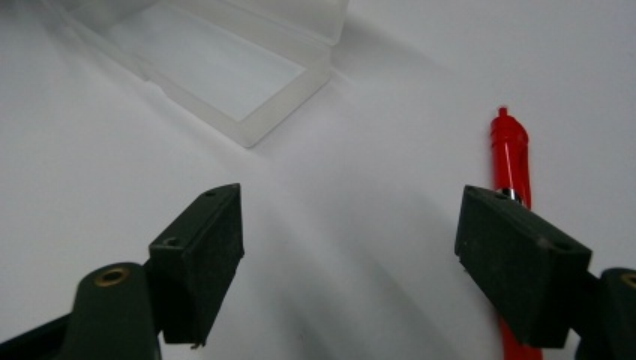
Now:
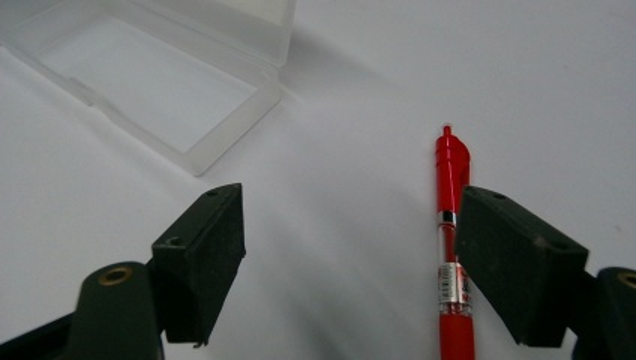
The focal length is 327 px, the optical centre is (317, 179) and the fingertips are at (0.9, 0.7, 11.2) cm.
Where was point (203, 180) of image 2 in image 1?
[253, 152]
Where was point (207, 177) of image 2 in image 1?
[258, 149]
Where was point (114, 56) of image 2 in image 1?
[170, 36]
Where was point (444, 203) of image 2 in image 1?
[502, 181]
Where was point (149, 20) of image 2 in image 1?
[202, 3]
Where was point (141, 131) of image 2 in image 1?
[195, 103]
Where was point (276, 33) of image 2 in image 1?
[330, 12]
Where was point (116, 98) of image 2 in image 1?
[171, 73]
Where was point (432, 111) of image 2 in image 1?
[486, 94]
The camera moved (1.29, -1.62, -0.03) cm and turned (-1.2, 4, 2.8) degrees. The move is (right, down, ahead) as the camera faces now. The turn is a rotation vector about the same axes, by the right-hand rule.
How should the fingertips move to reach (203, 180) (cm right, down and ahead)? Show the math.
In image 1: (253, 152)
Lens distortion: small
Corrected for the turn = (253, 152) rotated by (1.2, -4, -2.8) degrees = (227, 148)
Disparity in y = 148 - 180 = -32 px
Pixels from centre = 148 - 179 = -31 px
Depth = (focal length · move down - pixels from centre · move ahead) / disparity = (327 · (-1.62) - (-31) · (-0.03)) / (-32) = (-529.74 - 0.93) / (-32) = -530.67 / (-32) = 16.6 cm
Right of the camera = (x - centre x) · depth / focal length = (203 - 317) · 16.6 / 327 = -5.8 cm
Down from the camera = (y - centre y) · depth / focal length = (180 - 179) · 16.6 / 327 = 0.1 cm
Offset = (right, down, depth) - fingertips = (-5.8, 0.1, 16.6) - (0.9, 0.7, 11.2) = (-6.7, -0.6, 5.4) cm
Between the fingers? no
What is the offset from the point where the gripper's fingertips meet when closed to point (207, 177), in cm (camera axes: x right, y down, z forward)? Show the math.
In image 1: (258, 149)
Lens distortion: small
Corrected for the turn = (258, 149) rotated by (1.2, -4, -2.8) degrees = (232, 145)
Disparity in y = 145 - 177 = -32 px
Pixels from centre = 145 - 179 = -34 px
Depth = (focal length · move down - pixels from centre · move ahead) / disparity = (327 · (-1.62) - (-34) · (-0.03)) / (-32) = (-529.74 - 1.02) / (-32) = -530.76 / (-32) = 16.6 cm
Right of the camera = (x - centre x) · depth / focal length = (207 - 317) · 16.6 / 327 = -5.6 cm
Down from the camera = (y - centre y) · depth / focal length = (177 - 179) · 16.6 / 327 = -0.1 cm
Offset = (right, down, depth) - fingertips = (-5.6, -0.1, 16.6) - (0.9, 0.7, 11.2) = (-6.5, -0.8, 5.4) cm
Between the fingers? no
